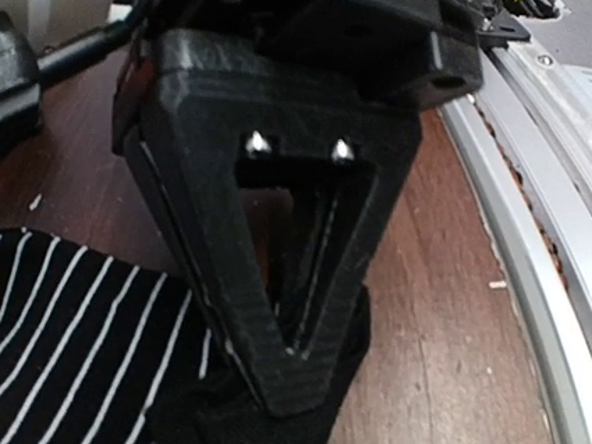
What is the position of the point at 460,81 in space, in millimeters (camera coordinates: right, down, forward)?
(35, -31, 94)

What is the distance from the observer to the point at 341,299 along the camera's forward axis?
107mm

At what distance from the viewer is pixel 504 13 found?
291 millimetres

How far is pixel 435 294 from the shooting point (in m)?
0.145

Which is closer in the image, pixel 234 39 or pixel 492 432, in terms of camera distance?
pixel 234 39

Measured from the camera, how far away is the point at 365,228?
0.108 meters

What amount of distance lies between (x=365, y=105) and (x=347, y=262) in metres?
0.036

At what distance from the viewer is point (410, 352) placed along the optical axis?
0.429ft

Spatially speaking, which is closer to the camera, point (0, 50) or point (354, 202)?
point (0, 50)

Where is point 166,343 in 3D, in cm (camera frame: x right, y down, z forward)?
(-3.7, 3.5, 12.8)

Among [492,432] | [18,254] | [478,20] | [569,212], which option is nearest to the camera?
[478,20]

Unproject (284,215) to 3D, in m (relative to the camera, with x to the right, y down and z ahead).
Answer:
(-0.004, -0.003, 0.170)

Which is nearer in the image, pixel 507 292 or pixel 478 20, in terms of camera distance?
pixel 478 20

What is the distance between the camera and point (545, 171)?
0.185 m

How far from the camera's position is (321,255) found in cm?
11.0

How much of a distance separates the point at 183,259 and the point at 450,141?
5.55 inches

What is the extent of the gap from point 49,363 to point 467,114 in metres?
0.206

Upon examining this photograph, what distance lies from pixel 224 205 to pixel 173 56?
31mm

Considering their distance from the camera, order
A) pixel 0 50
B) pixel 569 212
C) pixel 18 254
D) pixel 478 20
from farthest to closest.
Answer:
pixel 569 212, pixel 18 254, pixel 478 20, pixel 0 50

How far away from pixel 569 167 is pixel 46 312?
0.715ft

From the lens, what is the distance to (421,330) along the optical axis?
0.445 feet

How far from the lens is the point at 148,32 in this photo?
103 millimetres

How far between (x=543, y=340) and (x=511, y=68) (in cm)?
18.1
